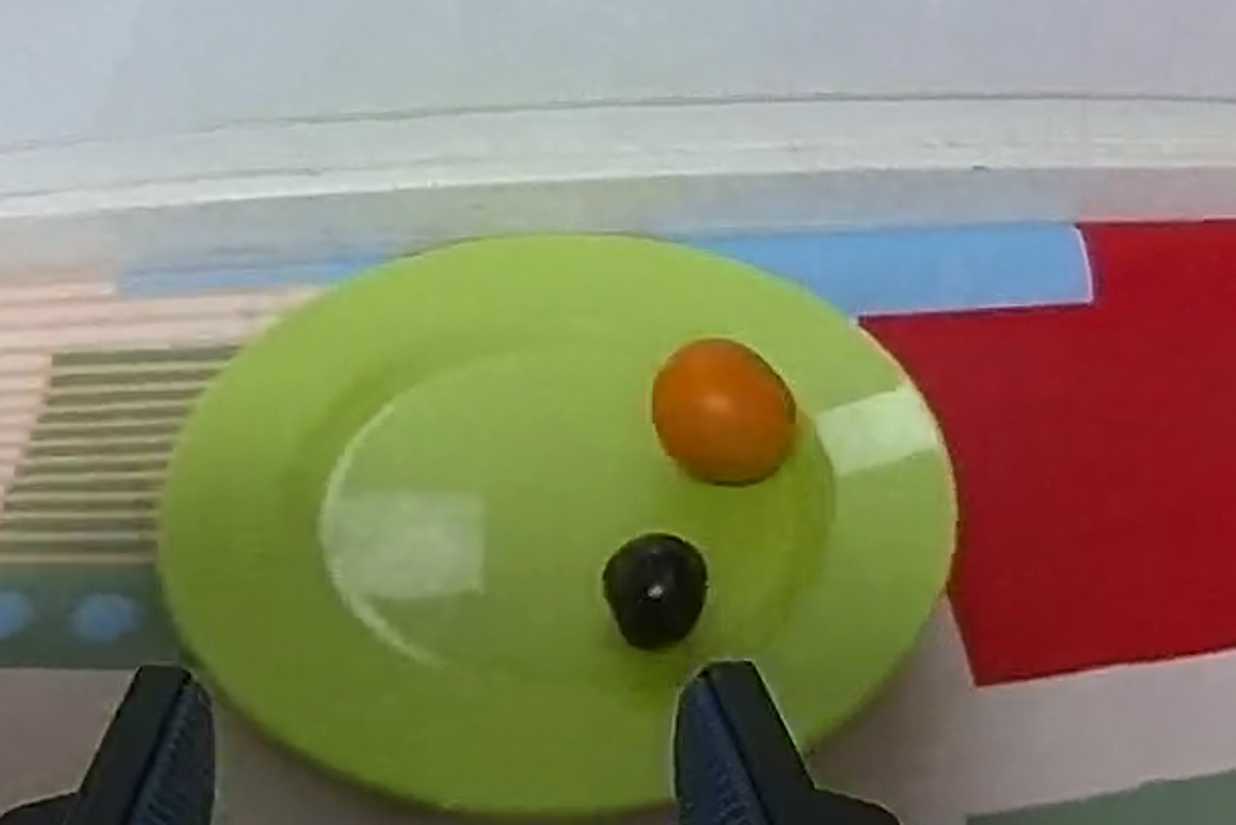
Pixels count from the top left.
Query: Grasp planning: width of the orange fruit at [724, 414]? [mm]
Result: approx. 43 millimeters
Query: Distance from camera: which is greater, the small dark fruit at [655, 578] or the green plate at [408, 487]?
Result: the green plate
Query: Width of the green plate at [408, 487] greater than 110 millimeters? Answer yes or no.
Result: yes
